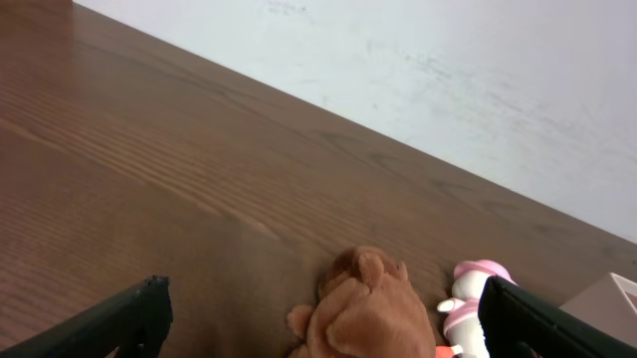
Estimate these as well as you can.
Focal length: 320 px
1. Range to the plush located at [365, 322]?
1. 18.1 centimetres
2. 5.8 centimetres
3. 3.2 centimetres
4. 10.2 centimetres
1. 18.1 centimetres
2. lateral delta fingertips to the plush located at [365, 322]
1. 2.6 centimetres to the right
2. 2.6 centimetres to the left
1. 2.6 centimetres to the right
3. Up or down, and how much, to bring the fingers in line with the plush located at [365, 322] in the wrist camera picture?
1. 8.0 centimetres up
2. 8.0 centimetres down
2. 8.0 centimetres down
